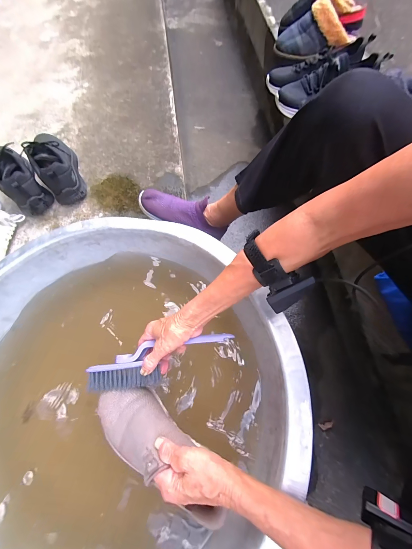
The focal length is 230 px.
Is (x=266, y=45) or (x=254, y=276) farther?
(x=266, y=45)

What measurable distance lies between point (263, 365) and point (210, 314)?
5.35 inches

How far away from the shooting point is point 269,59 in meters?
0.861

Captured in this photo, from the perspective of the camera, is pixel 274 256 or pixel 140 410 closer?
pixel 274 256

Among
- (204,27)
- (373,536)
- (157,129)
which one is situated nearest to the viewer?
(373,536)

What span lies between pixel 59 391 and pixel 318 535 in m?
0.424

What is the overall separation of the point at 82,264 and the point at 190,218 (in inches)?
10.75

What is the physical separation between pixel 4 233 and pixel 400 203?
0.843 m

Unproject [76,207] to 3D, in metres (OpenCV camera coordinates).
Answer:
(-0.387, -0.201, 0.697)

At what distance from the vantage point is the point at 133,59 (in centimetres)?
102.5

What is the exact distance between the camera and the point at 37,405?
0.405 meters

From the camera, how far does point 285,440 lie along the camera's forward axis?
30.7 centimetres

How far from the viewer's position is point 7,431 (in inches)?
15.38

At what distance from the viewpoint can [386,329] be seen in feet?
1.510

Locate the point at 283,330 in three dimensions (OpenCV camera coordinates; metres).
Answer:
(0.122, 0.089, 0.367)

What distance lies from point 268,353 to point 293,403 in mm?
78

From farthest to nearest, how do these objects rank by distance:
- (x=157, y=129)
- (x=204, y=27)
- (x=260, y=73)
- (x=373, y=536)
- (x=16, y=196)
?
(x=204, y=27), (x=260, y=73), (x=157, y=129), (x=16, y=196), (x=373, y=536)

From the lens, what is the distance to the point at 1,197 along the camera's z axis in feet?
2.348

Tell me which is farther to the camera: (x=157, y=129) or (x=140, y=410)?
(x=157, y=129)

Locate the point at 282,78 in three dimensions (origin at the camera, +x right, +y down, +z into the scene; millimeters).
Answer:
(207, -527, 624)

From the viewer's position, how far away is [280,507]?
25.7 centimetres

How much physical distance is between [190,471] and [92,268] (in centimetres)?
40.8

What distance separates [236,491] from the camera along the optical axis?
0.876ft
